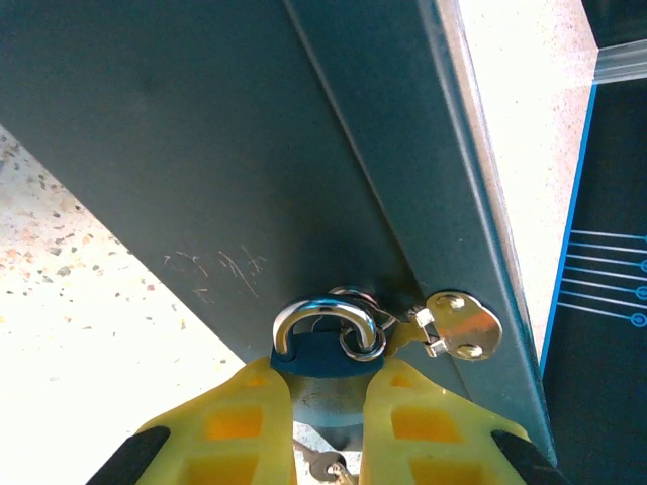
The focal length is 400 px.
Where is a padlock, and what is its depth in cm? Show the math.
Position in the image: (327, 369)
Endpoints: (271, 365), (373, 375)
Apparent size = sqrt((373 - 271)**2 + (375 - 365)**2) = 102 px
Real size ~ 2.2 cm
Distance from the camera = focal length * real size / apparent size = 400 * 2.2 / 102 = 8.6 cm
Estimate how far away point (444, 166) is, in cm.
5.2
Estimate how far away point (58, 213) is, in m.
0.123
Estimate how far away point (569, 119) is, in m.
0.497
